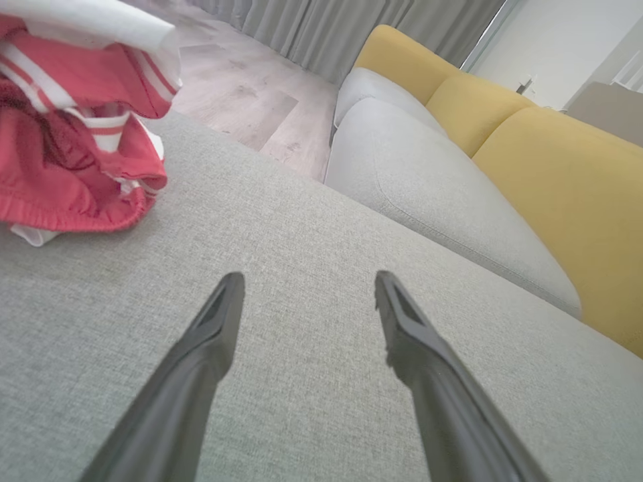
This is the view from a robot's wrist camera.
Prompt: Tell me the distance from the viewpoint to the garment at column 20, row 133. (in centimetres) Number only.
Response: 15.7

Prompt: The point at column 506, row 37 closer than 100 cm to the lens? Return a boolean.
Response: false

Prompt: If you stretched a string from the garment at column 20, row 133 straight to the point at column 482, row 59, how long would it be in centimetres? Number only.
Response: 347.7

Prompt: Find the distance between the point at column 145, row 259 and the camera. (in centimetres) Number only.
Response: 18.4

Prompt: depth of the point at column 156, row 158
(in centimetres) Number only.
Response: 19.6

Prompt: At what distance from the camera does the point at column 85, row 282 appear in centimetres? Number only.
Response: 15.7

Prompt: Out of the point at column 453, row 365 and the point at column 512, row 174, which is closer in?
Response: point at column 453, row 365

